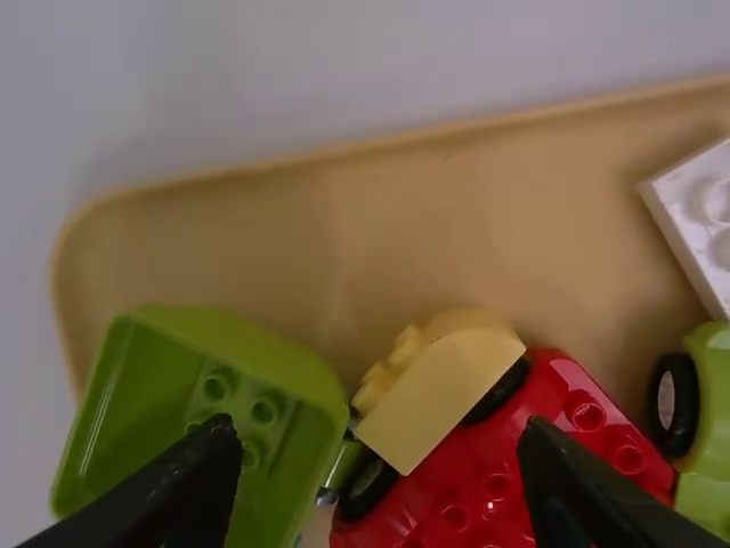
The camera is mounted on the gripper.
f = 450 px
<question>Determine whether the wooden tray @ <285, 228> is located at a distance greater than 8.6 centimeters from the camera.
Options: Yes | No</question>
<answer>Yes</answer>
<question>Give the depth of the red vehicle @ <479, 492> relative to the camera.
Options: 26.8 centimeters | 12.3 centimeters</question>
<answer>12.3 centimeters</answer>
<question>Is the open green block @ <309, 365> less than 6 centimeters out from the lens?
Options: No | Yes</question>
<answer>No</answer>
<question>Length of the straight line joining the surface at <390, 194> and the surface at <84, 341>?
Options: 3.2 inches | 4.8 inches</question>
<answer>4.8 inches</answer>
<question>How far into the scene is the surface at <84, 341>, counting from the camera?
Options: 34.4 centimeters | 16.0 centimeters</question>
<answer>16.0 centimeters</answer>
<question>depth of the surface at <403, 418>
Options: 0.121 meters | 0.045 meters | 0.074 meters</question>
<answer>0.121 meters</answer>
